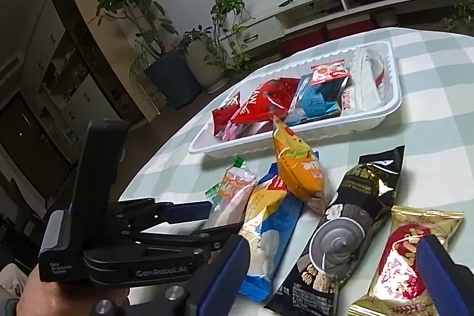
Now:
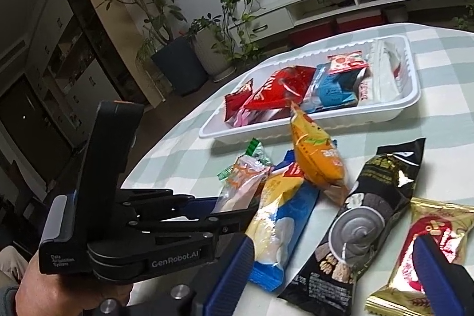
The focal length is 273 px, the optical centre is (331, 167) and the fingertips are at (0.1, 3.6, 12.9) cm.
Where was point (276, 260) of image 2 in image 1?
[263, 272]
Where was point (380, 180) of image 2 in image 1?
[359, 190]
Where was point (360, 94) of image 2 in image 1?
[342, 104]
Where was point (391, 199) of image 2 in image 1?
[370, 209]
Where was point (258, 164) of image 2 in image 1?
[247, 175]
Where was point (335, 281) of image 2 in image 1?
[316, 291]
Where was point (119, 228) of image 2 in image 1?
[112, 237]
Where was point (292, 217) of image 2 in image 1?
[276, 229]
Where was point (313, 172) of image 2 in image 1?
[294, 185]
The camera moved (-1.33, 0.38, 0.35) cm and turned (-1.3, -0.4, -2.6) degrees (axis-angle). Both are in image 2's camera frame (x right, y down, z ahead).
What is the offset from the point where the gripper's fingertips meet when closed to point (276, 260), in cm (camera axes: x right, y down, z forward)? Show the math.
Same point in image 1: (263, 272)
Lens distortion: too large to triangulate
Depth ≈ 17.3 cm
Right of the camera ≈ -3.7 cm
Down from the camera ≈ 6.3 cm
From the fingertips = (right, down, depth) - fingertips = (-3.7, 6.3, 17.3) - (0.1, 3.6, 12.9) = (-3.8, 2.7, 4.4) cm
Is that point where the fingertips would close? no
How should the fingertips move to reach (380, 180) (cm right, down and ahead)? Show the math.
Same point in image 1: (359, 190)
Lens distortion: small
Without the rotation = (359, 190) rotated by (1.3, 0.4, 2.6) degrees = (360, 185)
Shift in x = 360 - 380 = -20 px
Pixels from centre = 360 - 331 = 29 px
Depth = (focal length · move right - pixels from centre · move ahead) / shift = (273 · (-1.33) - 29 · 0.35) / (-20) = (-363.09 - 10.15) / (-20) = -373.24 / (-20) = 18.7 cm
Right of the camera = (x - centre x) · depth / focal length = (380 - 331) · 18.7 / 273 = 3.4 cm
Down from the camera = (y - centre y) · depth / focal length = (180 - 167) · 18.7 / 273 = 0.9 cm
From the fingertips = (right, down, depth) - fingertips = (3.4, 0.9, 18.7) - (0.1, 3.6, 12.9) = (3.3, -2.7, 5.8) cm
Is that point where the fingertips would close? no
